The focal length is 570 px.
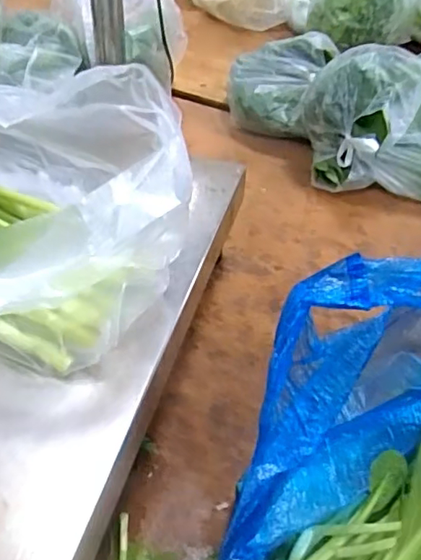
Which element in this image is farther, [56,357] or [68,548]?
[56,357]

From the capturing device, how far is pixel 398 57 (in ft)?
2.499

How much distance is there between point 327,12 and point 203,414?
0.989m

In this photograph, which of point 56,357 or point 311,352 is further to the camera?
point 56,357

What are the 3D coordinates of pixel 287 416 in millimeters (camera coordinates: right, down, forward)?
(55, 96, 406)

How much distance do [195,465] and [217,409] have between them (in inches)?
2.63

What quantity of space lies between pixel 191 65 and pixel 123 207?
0.996 m

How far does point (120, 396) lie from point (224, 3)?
4.209ft

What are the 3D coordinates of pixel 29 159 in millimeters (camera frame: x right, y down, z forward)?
(-199, -134, 631)

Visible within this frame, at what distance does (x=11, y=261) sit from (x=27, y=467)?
0.474ft

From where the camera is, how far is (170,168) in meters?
0.398

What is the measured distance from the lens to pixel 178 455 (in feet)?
1.874

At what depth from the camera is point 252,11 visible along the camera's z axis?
1.407 meters

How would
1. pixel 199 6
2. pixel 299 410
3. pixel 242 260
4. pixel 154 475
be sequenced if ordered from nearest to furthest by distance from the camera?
pixel 299 410 < pixel 154 475 < pixel 242 260 < pixel 199 6

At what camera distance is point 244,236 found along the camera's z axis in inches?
32.53

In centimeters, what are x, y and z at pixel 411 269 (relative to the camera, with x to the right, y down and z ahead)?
(13.4, -0.7, 36.9)

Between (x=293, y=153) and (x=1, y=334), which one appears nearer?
(x=1, y=334)

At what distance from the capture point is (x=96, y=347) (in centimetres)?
45.9

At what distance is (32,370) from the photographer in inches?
18.32

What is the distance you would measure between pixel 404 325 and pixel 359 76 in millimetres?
452

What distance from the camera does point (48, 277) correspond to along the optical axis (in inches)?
15.10

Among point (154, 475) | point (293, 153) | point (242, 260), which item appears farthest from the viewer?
point (293, 153)

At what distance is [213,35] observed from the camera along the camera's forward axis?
5.031ft
